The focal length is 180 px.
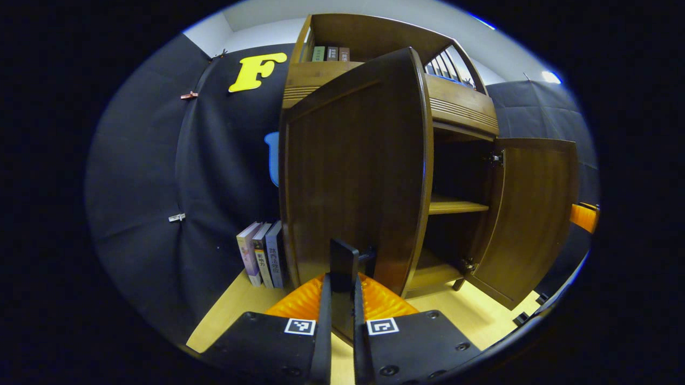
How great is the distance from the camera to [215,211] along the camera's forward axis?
2.338 feet

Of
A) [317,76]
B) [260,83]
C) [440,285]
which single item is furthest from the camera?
[260,83]

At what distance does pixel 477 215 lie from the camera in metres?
0.419

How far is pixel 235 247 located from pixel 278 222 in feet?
1.421

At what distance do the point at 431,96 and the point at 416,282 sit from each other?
24.02 inches

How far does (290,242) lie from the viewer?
35.5 centimetres

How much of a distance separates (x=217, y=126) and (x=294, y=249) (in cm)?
77.6

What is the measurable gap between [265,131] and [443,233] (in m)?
0.929

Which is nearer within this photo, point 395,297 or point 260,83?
point 395,297

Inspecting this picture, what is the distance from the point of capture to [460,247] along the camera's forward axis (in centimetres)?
48.8

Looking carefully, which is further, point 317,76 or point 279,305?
point 317,76

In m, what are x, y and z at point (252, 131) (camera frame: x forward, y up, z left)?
(0.682, 0.326, 0.417)

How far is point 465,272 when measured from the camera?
1.396 feet

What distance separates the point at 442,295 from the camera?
0.444 metres

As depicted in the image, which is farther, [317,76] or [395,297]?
[317,76]

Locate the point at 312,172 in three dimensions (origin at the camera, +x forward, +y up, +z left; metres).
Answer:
(0.246, 0.032, 0.043)

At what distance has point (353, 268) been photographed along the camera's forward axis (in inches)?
4.22

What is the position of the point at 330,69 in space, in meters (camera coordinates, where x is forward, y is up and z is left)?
(0.289, 0.311, 0.025)

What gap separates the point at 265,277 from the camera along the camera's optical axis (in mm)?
510

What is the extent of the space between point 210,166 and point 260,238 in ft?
1.744

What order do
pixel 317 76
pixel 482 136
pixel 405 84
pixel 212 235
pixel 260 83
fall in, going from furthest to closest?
pixel 212 235 → pixel 260 83 → pixel 482 136 → pixel 317 76 → pixel 405 84

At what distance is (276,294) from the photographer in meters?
0.492

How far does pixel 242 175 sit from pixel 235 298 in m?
0.608
